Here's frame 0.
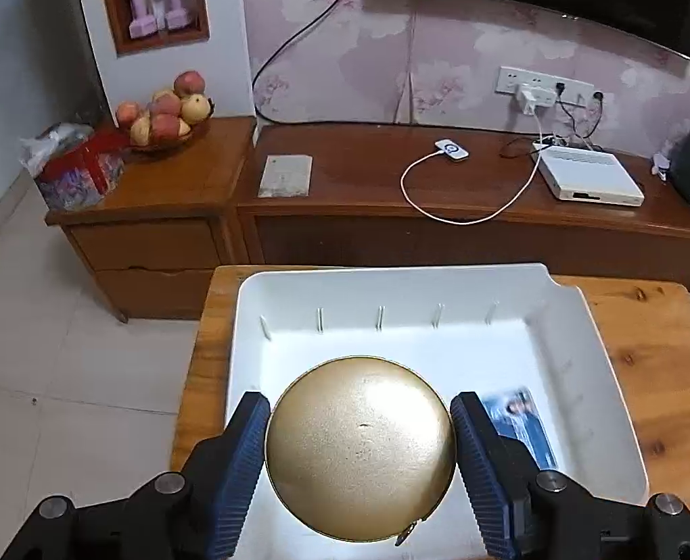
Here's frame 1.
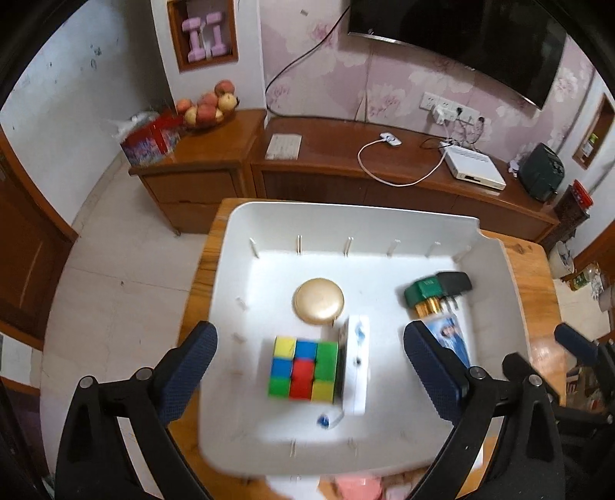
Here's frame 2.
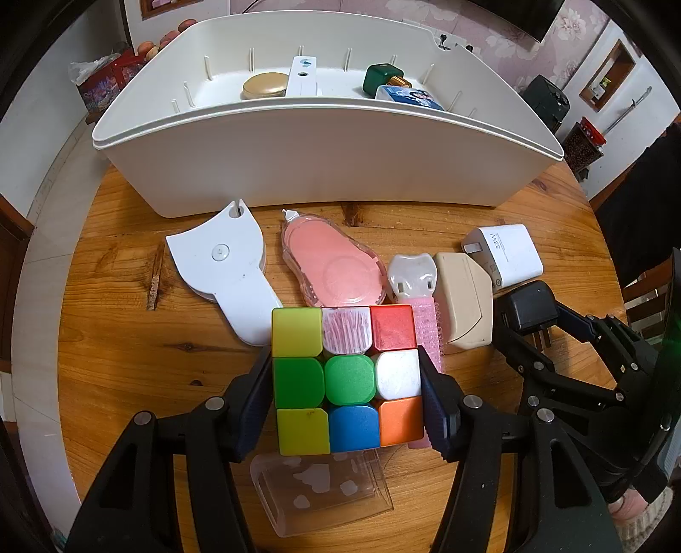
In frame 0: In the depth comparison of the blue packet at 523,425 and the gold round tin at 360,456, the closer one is the gold round tin.
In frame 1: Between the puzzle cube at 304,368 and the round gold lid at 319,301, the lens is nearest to the puzzle cube.
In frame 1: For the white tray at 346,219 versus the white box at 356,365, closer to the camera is the white box.
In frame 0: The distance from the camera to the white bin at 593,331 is 32.2 cm.
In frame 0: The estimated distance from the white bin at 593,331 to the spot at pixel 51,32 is 272.2 cm.
